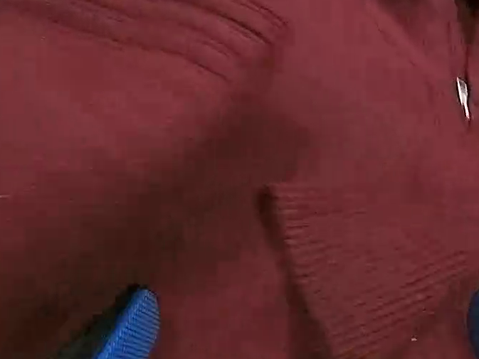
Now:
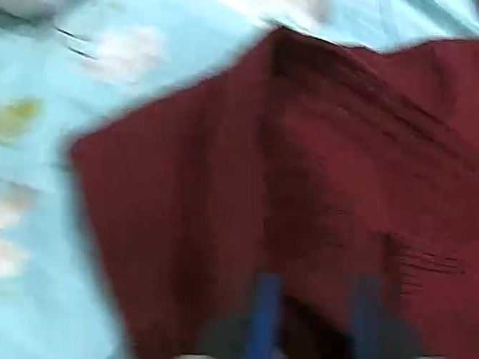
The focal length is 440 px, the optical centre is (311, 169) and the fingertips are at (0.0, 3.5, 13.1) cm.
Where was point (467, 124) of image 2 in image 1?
[267, 2]
